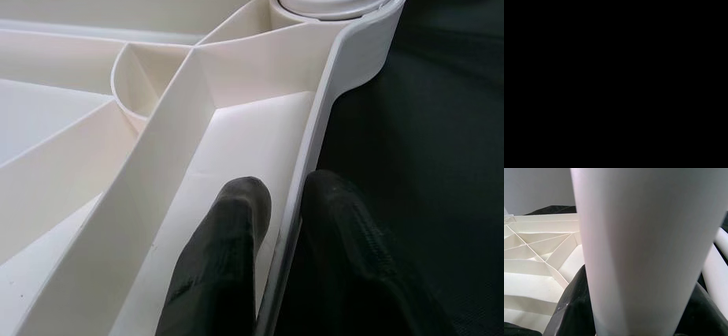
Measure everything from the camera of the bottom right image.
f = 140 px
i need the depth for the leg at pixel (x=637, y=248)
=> About 0.050 meters
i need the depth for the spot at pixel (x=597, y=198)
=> About 0.046 meters
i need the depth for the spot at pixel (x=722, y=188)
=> About 0.043 meters
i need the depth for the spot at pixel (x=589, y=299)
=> About 0.061 meters
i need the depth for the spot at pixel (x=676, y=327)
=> About 0.063 meters
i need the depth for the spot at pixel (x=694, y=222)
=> About 0.046 meters
